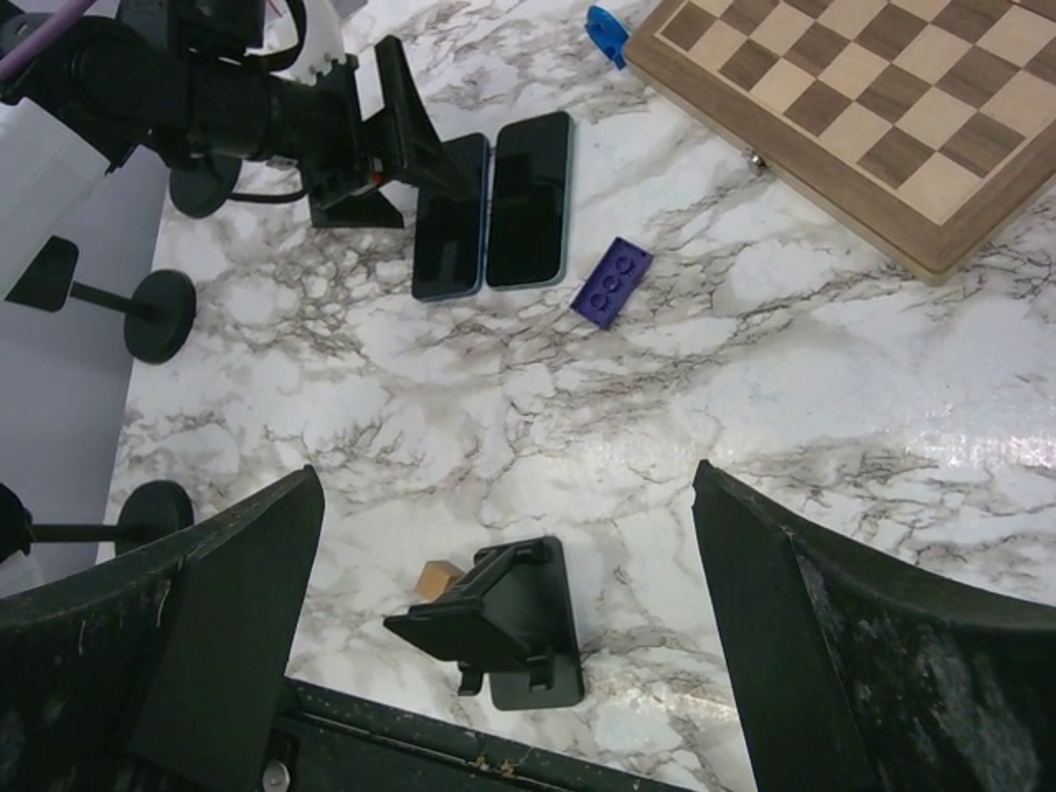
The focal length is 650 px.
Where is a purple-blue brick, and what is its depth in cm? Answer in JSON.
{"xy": [617, 276], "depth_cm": 47.4}
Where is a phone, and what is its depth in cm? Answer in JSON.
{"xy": [533, 149], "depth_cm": 53.3}
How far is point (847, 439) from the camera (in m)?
0.392
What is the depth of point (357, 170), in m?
0.457
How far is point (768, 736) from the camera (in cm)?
10.4
